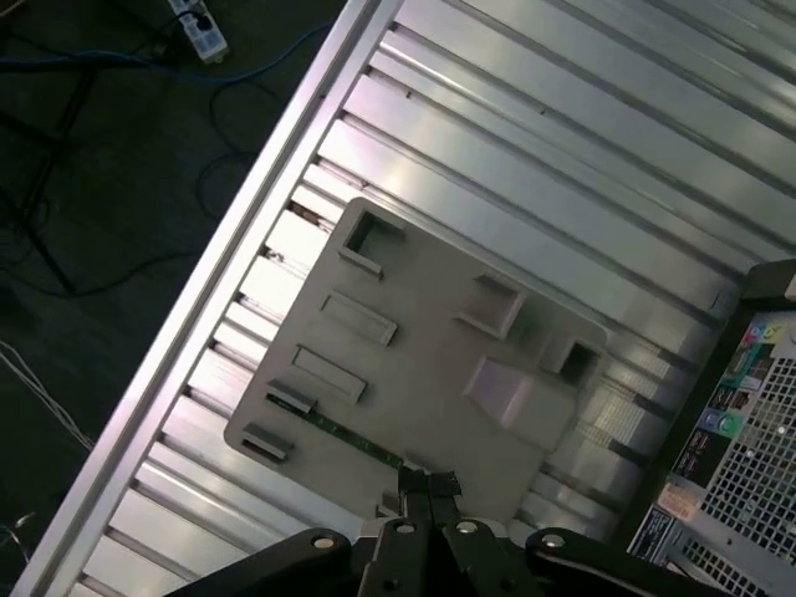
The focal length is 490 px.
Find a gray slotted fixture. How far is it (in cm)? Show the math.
Position in the image: (413, 357)
Opposite edges: (287, 316), (544, 456)
Size in the image = sqrt((544 - 287)^2 + (456 - 316)^2) = 293 px
Actual size ≈ 21.6 cm
Distance = focal length * actual size / size in the image = 490 * 21.6 / 293 = 36.1 cm
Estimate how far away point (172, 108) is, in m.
1.185
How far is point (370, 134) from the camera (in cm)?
37.5
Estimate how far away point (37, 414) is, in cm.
118.1
